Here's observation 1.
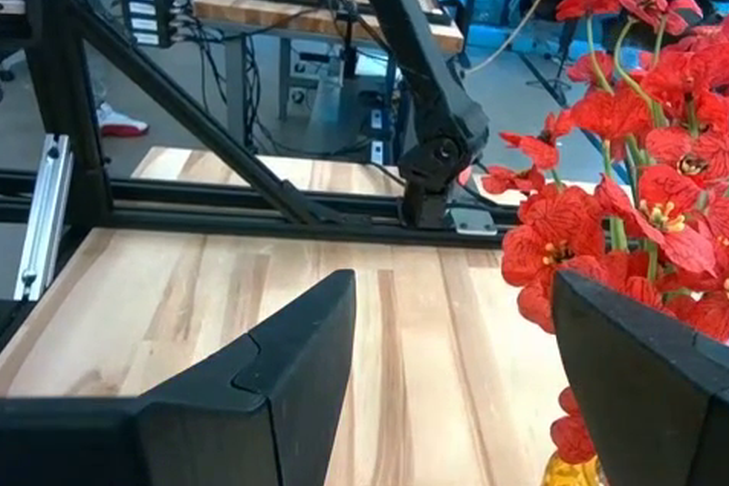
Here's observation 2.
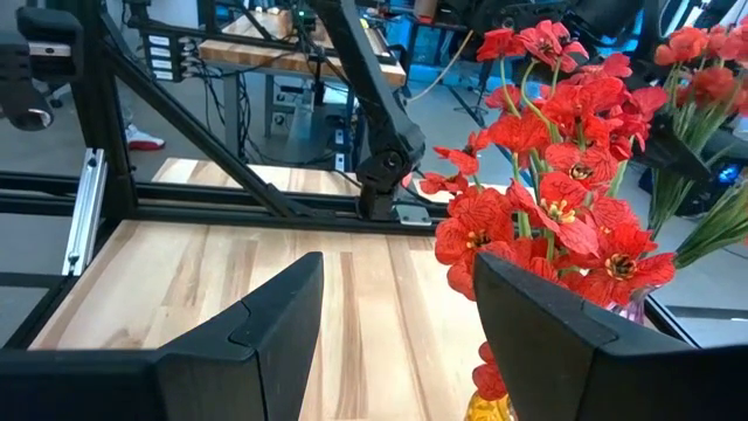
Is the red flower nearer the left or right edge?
right
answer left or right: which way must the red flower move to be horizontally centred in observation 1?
left
